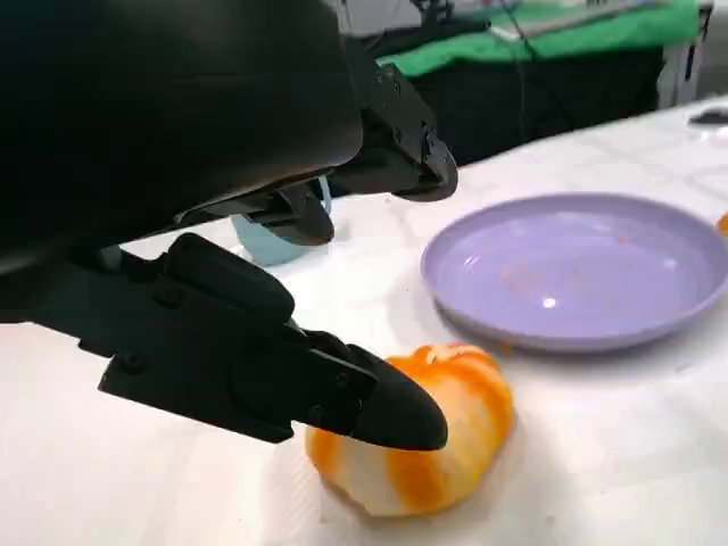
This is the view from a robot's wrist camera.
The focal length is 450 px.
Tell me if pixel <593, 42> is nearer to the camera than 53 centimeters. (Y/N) N.
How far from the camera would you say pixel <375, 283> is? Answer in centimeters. I'd estimate 37.4 centimeters.
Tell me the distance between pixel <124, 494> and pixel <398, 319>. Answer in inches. They're about 7.8 inches apart.
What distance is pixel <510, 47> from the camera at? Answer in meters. Around 0.769 meters.
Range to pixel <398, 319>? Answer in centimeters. Depth: 32.6 centimeters.
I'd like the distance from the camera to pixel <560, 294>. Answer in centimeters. Maybe 30.6 centimeters.
